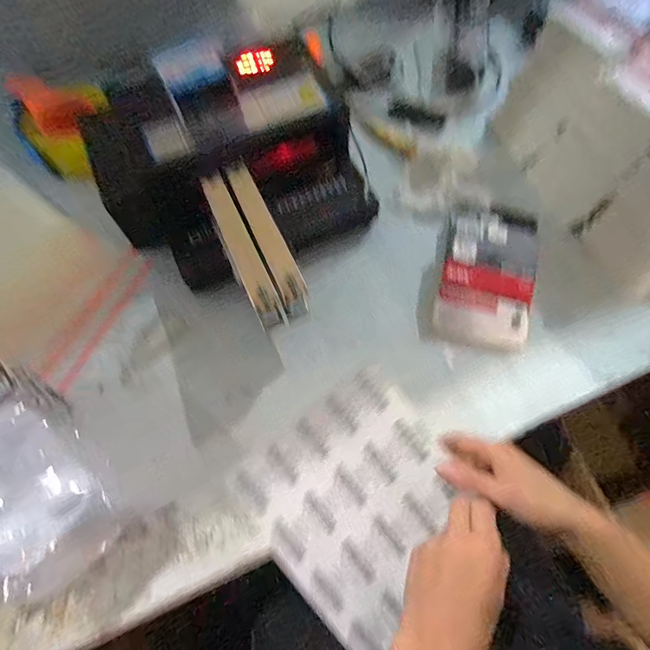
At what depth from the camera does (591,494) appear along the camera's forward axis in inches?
19.39

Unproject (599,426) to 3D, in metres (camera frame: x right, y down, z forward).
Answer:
(0.477, 0.176, 0.709)

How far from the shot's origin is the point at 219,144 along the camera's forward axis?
0.469 metres

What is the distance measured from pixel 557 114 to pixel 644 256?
204 millimetres

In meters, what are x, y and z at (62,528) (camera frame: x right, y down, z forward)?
(-0.213, 0.165, 0.331)

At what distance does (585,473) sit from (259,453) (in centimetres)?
39.8

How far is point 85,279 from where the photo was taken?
52.8cm

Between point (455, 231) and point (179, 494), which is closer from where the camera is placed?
point (179, 494)

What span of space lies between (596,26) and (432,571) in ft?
1.970

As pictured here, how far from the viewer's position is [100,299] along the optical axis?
1.676ft

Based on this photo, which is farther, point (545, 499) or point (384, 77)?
point (384, 77)

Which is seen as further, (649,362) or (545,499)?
(649,362)

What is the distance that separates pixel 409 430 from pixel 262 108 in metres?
0.393

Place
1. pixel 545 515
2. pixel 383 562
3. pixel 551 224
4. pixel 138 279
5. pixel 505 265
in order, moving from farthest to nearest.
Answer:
pixel 551 224 → pixel 138 279 → pixel 505 265 → pixel 383 562 → pixel 545 515

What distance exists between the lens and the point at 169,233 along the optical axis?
477 millimetres

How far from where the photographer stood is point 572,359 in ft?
1.581

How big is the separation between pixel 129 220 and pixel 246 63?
9.61 inches

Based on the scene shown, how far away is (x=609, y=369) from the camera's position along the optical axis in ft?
1.556

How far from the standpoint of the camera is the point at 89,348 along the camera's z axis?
0.482 metres

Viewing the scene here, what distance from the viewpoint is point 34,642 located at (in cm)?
37.3

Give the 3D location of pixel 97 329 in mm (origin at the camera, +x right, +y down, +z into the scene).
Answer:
(-275, 5, 494)

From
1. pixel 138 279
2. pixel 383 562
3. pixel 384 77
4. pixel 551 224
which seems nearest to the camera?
pixel 383 562

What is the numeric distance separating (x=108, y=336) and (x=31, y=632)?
0.292 meters
